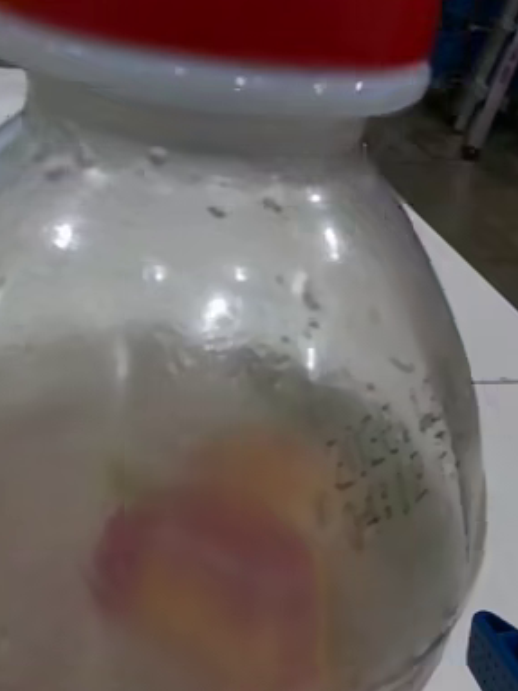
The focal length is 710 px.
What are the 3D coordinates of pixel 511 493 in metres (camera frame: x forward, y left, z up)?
(0.306, -0.108, -0.064)

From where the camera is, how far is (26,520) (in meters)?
0.048

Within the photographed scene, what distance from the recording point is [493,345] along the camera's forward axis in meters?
0.418

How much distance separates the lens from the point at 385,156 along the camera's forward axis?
143.74 inches

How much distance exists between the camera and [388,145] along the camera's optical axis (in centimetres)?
383.5

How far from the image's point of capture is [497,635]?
123 millimetres

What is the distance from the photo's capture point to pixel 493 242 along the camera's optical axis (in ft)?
9.100

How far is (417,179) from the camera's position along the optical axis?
3372 millimetres

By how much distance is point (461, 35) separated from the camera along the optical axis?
401.6cm

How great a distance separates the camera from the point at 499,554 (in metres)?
0.273

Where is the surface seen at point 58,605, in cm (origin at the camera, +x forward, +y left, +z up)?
(4.8, 1.4, -1.9)

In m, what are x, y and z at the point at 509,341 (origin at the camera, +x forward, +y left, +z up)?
(0.423, -0.144, 0.001)
